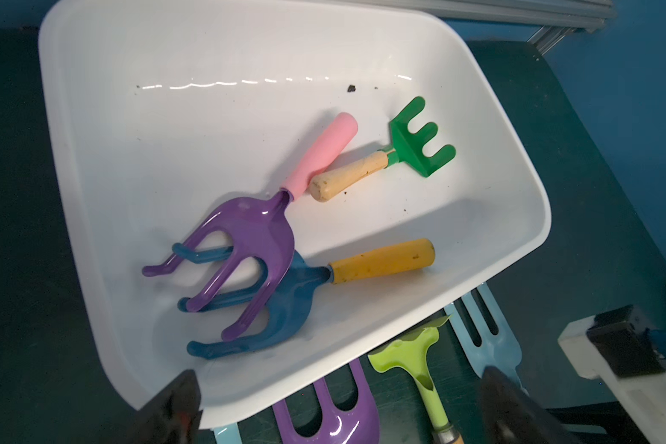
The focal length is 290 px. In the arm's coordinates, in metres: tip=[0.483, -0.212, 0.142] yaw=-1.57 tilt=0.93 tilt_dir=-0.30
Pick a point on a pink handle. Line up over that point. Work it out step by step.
Pink handle: at (322, 154)
Where the gripper would land: (280, 351)
Error right in the image ≈ 0.025 m
Error up in the image ≈ 0.146 m
Image right, in the arm's axes = (cos(yaw), sin(yaw)) = (cos(-1.57), sin(-1.57)) = (0.001, -1.000)
Image up, in the arm's axes = (-sin(yaw), cos(yaw)) = (1.000, 0.001)
Move = error right × image right + error up × image up = 0.025 × (0.001, -1.000) + 0.146 × (1.000, 0.001) = (0.146, -0.025) m
Goal = tip + move = (0.483, -0.212) + (0.146, -0.025) = (0.629, -0.237) m
Length of the move = √(0.146² + (-0.025)²) = 0.148 m
Lined up before the move (within 0.02 m)? 0.148 ≥ 0.02, so no
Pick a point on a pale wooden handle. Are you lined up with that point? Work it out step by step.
Pale wooden handle: at (382, 163)
Where the gripper would land: (280, 351)
Error right in the image ≈ 0.086 m
Error up in the image ≈ 0.152 m
Image right, in the arm's axes = (cos(yaw), sin(yaw)) = (cos(-1.57), sin(-1.57)) = (0.001, -1.000)
Image up, in the arm's axes = (-sin(yaw), cos(yaw)) = (1.000, 0.001)
Move = error right × image right + error up × image up = 0.086 × (0.001, -1.000) + 0.152 × (1.000, 0.001) = (0.152, -0.086) m
Goal = tip + move = (0.483, -0.212) + (0.152, -0.086) = (0.635, -0.298) m
Length of the move = √(0.152² + (-0.086)²) = 0.175 m
Lined up (within 0.02 m)? 0.175 ≥ 0.02, so no
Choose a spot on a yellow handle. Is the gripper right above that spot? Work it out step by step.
Yellow handle: at (382, 261)
Where the gripper would land: (280, 351)
Error right in the image ≈ 0.077 m
Error up in the image ≈ 0.061 m
Image right, in the arm's axes = (cos(yaw), sin(yaw)) = (cos(-1.57), sin(-1.57)) = (0.001, -1.000)
Image up, in the arm's axes = (-sin(yaw), cos(yaw)) = (1.000, 0.001)
Move = error right × image right + error up × image up = 0.077 × (0.001, -1.000) + 0.061 × (1.000, 0.001) = (0.061, -0.077) m
Goal = tip + move = (0.483, -0.212) + (0.061, -0.077) = (0.544, -0.289) m
Length of the move = √(0.061² + (-0.077)²) = 0.098 m
Lined up (within 0.02 m)? 0.098 ≥ 0.02, so no
